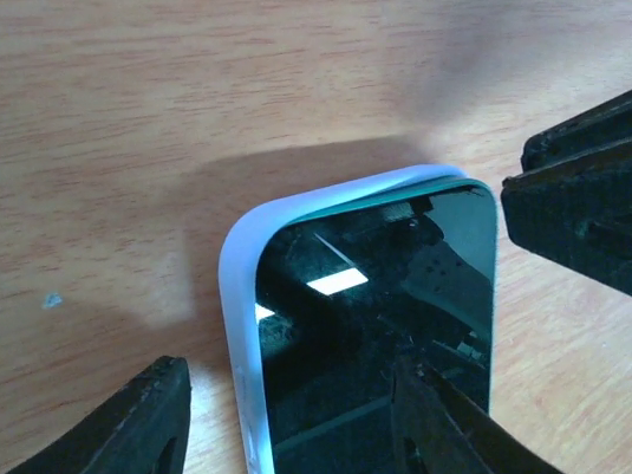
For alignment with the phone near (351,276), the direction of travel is right.
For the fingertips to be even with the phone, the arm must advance two centimetres.
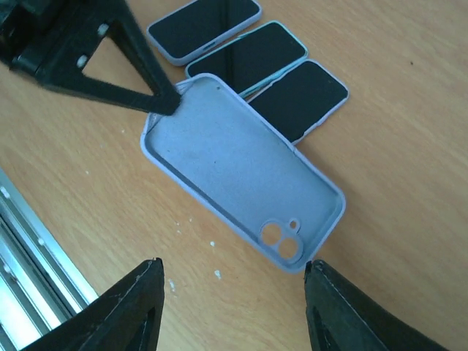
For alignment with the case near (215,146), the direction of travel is left.
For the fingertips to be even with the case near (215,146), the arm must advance twelve centimetres.
